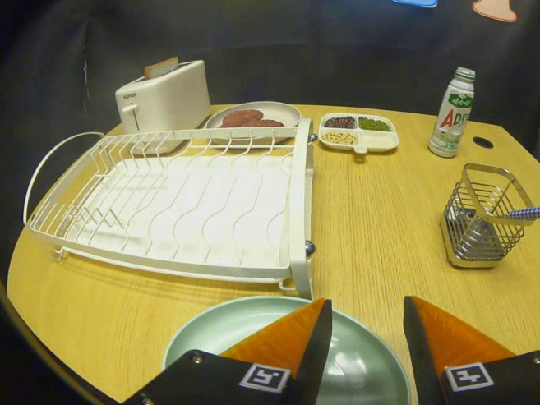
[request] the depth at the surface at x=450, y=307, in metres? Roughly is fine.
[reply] Maybe 0.20 m.
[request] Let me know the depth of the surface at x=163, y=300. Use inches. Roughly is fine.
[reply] About 10 in from the camera.
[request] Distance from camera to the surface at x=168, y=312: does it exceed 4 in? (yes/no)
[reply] yes
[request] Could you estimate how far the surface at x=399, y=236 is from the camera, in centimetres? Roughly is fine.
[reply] I'd say 29 cm.
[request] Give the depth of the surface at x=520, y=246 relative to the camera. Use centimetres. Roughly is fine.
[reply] The surface at x=520, y=246 sits about 23 cm away.
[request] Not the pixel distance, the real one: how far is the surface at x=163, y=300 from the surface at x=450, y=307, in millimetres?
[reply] I get 294 mm.
